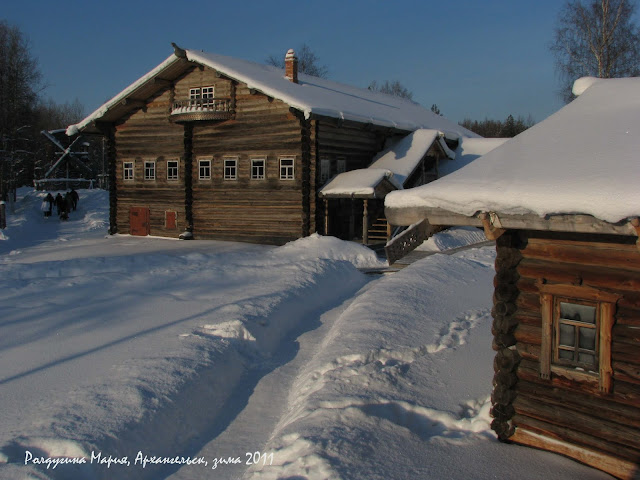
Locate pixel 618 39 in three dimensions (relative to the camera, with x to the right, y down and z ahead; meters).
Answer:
(14.53, -9.76, 25.92)

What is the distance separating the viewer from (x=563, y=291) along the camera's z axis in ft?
17.1

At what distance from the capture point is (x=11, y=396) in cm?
651

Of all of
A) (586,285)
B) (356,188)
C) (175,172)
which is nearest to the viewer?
(586,285)

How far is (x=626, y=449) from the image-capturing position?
4.89m

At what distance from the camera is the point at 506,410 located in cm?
564

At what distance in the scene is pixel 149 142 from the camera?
958 inches

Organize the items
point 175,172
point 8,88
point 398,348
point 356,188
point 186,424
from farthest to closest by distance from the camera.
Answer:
point 8,88 > point 175,172 > point 356,188 > point 398,348 > point 186,424

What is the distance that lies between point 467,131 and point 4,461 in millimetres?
33670

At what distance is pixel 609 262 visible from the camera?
4914 millimetres

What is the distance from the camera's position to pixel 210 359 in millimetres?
7852

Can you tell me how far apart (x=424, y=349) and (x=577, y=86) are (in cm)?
455

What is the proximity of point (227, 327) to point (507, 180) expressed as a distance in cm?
570

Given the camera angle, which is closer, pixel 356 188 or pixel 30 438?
pixel 30 438

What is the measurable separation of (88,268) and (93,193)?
103 feet

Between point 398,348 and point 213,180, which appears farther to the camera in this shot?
point 213,180

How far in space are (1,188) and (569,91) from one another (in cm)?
3535

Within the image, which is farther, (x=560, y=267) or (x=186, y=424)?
(x=186, y=424)

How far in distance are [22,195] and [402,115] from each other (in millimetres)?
34875

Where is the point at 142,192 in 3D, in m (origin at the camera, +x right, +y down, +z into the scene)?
(-8.33, -2.23, 24.98)

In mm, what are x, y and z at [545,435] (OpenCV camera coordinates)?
(2310, 2003, 5453)

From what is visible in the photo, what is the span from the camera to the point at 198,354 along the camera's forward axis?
7891mm

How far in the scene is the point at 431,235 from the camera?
2017 cm
